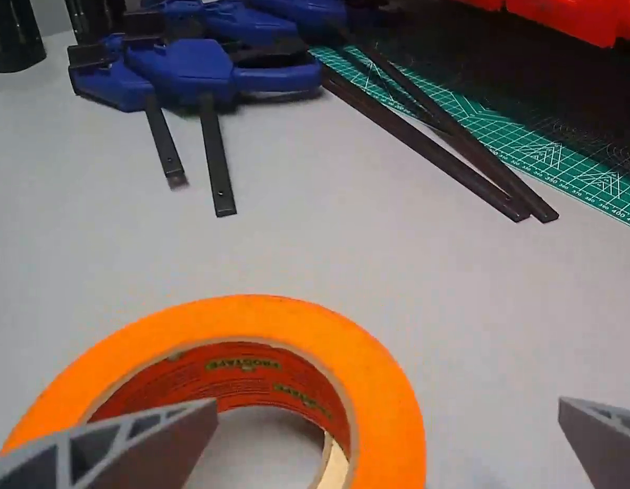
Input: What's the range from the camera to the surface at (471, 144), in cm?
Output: I'd say 34.4 cm.
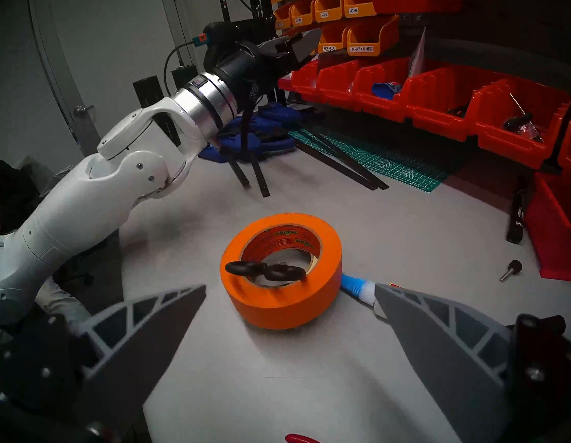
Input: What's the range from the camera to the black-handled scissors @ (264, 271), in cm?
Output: I'd say 19.6 cm.
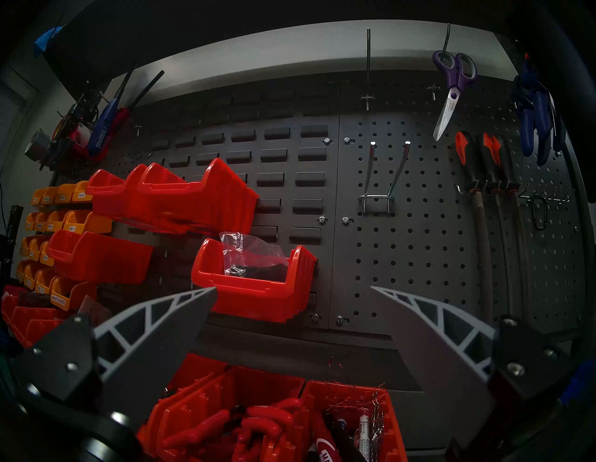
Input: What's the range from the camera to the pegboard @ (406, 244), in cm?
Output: I'd say 33.0 cm.
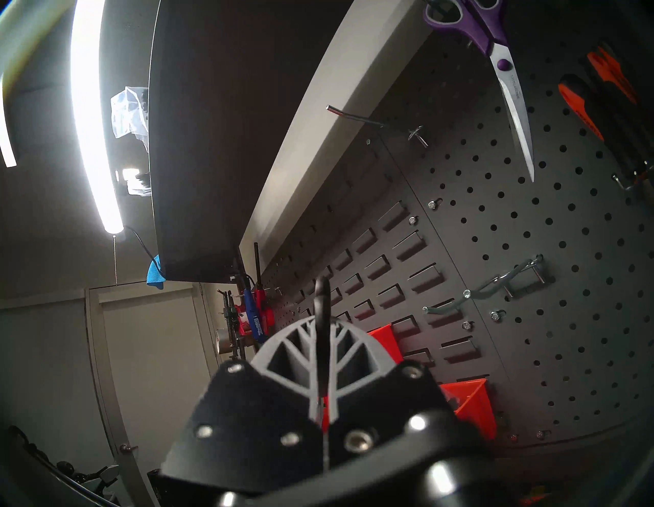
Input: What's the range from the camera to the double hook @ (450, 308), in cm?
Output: I'd say 30.1 cm.
